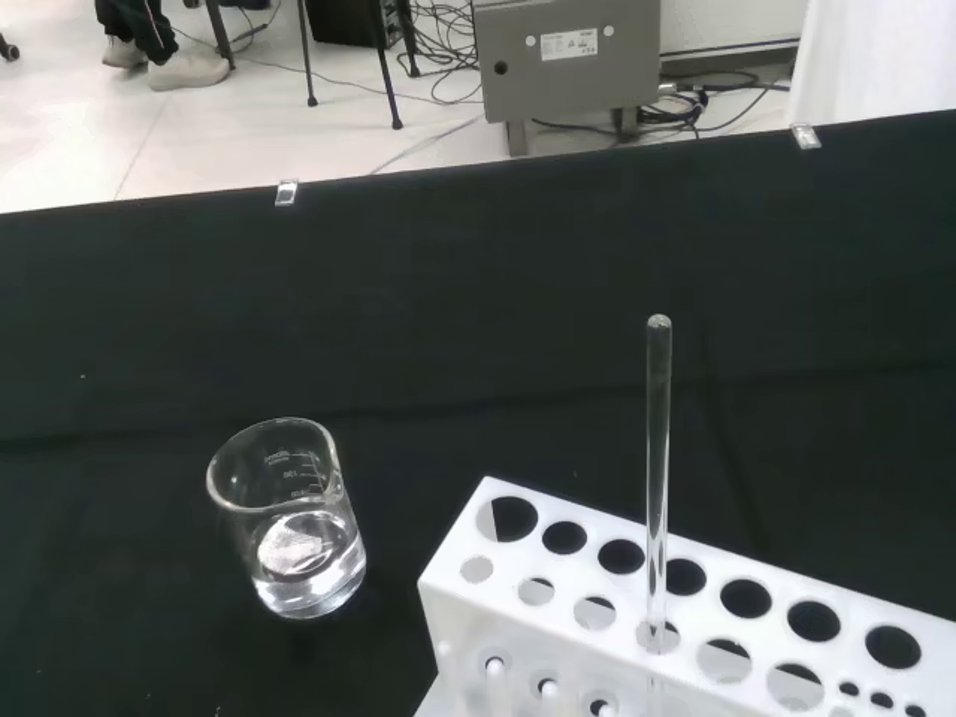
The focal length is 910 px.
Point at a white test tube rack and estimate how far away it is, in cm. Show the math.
Pixel: (680, 605)
Edges: (420, 596), (871, 596)
Apparent size = 871 - 420 = 451 px
Physical size ≈ 19.9 cm
Distance from the camera = focal length · physical size / apparent size = 910 · 19.9 / 451 = 40.2 cm
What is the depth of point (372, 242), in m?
0.810
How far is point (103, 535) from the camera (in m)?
0.582
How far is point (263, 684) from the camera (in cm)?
49.0
